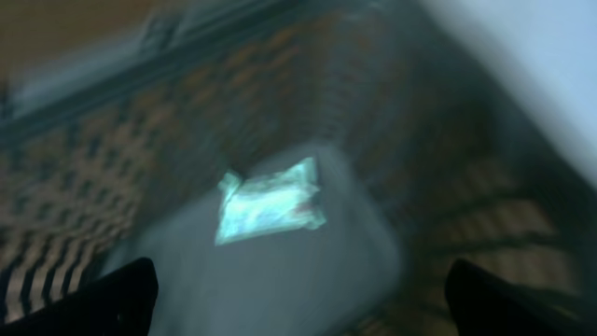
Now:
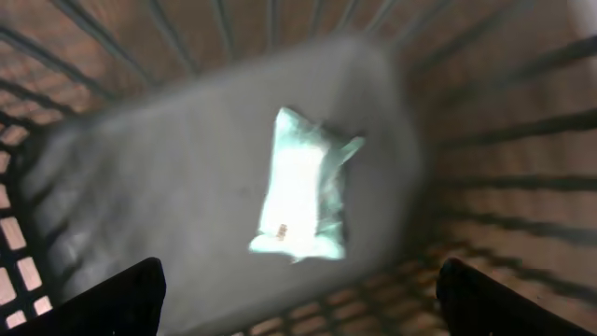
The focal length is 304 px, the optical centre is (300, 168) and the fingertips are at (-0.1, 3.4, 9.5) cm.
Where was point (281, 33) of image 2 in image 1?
[259, 153]
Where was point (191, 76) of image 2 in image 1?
[197, 196]
